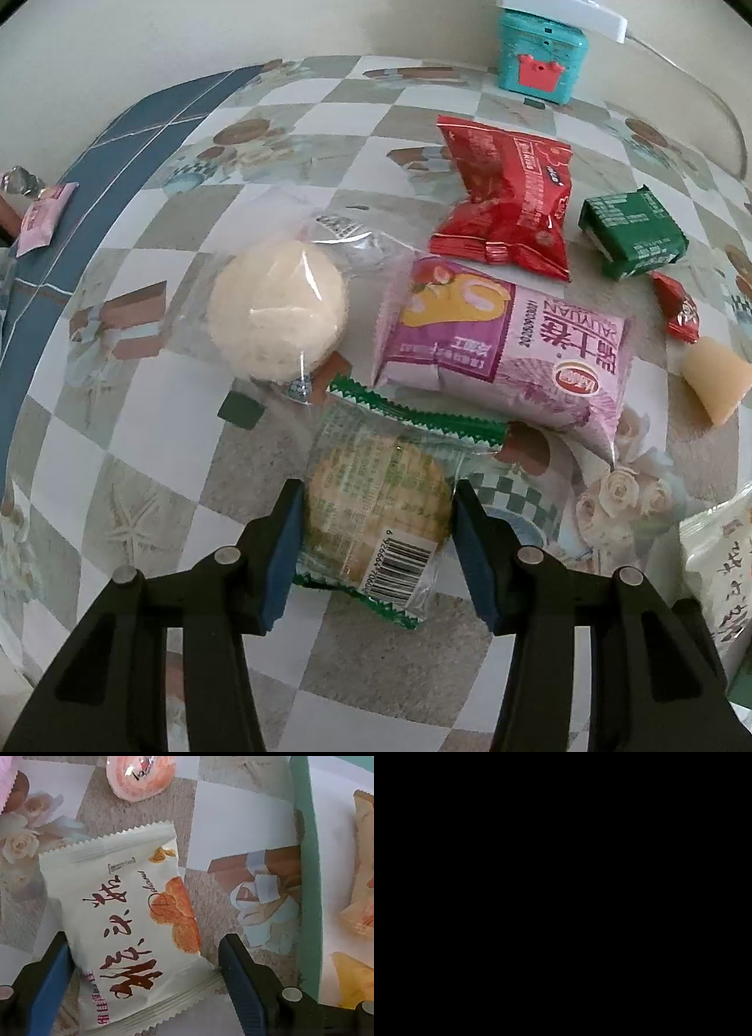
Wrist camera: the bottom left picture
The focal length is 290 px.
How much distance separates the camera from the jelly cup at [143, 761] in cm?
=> 15.0
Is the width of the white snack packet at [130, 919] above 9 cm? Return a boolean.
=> false
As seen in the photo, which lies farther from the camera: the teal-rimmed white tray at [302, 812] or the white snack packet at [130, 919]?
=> teal-rimmed white tray
